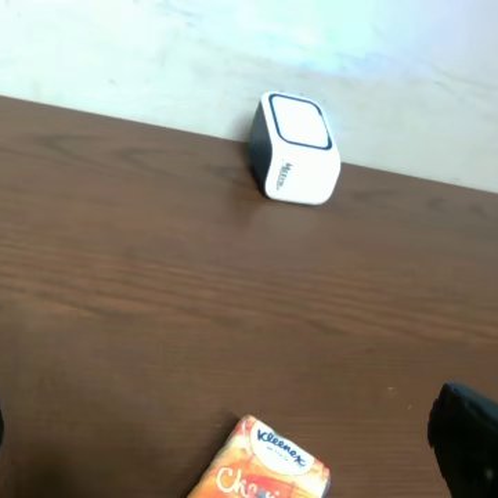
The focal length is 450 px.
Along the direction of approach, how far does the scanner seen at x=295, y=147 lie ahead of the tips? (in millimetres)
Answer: approximately 416 millimetres
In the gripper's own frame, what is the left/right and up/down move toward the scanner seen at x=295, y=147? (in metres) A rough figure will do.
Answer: 0.09 metres to the right; 0.04 metres down
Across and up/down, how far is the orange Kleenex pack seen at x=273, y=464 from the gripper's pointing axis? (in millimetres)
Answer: 31 millimetres to the right; 128 millimetres down
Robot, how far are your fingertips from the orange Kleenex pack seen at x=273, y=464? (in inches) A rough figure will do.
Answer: approximately 6 inches
